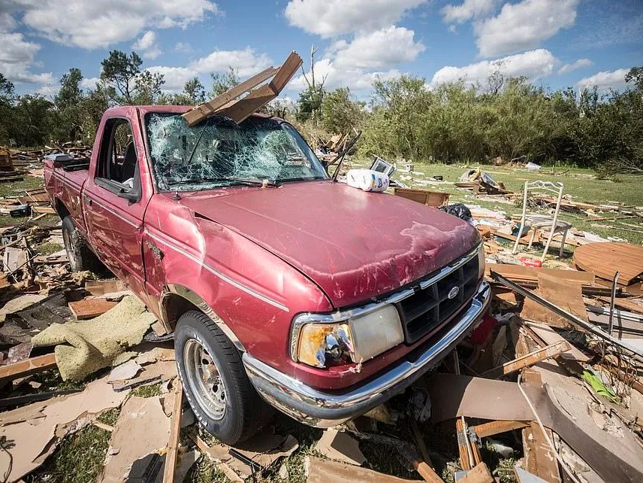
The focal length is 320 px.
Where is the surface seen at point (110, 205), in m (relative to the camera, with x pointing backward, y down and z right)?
(-2.65, -0.31, -1.81)

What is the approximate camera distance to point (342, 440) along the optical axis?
83.1 inches

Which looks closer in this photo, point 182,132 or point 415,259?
point 415,259

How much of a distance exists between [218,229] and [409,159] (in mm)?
26788

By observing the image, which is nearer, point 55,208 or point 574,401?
point 574,401

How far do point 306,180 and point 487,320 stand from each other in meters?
2.05

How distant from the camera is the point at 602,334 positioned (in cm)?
220

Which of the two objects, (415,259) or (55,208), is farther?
(55,208)

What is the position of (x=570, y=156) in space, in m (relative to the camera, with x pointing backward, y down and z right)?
(-28.74, -7.51, 21.89)

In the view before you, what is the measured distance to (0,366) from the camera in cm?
260

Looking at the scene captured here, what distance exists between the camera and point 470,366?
2.66m

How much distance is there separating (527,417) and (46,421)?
3201 millimetres

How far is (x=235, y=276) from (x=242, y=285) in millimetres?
66

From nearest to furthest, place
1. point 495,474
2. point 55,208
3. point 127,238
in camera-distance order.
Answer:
point 495,474 < point 127,238 < point 55,208

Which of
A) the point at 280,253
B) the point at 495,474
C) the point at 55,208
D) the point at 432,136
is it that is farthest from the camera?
the point at 432,136

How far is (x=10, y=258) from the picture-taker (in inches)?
174

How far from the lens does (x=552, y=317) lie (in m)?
3.10

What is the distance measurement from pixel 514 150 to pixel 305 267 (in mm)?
32341

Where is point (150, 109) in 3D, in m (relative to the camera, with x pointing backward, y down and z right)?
(-2.63, -1.12, -1.45)

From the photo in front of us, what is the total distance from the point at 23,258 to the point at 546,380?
6341 millimetres

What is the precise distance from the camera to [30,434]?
6.64 feet

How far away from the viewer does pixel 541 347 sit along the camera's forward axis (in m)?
2.57

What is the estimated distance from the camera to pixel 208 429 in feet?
6.62
